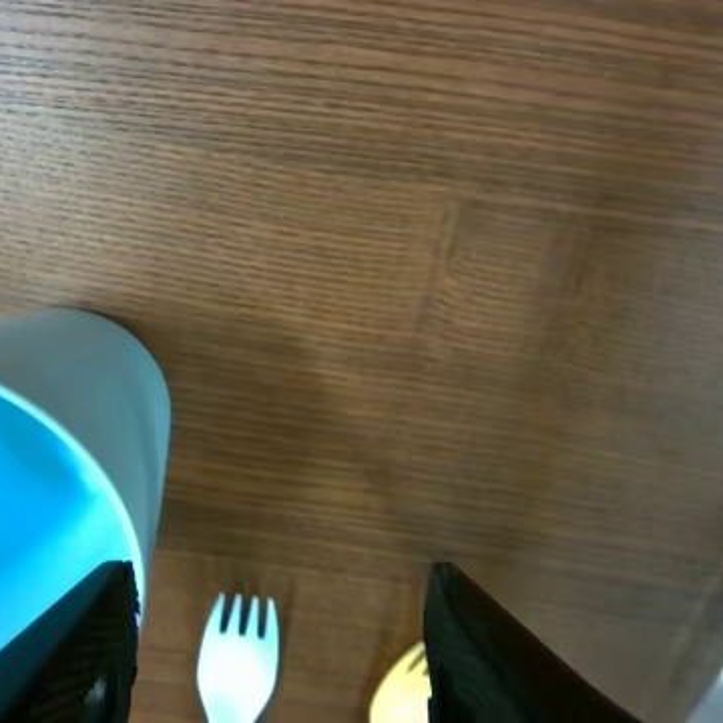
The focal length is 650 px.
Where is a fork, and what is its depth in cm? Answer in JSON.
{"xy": [239, 645], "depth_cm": 20.9}
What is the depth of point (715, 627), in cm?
21.0
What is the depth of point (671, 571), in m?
0.205
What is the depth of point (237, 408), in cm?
19.1
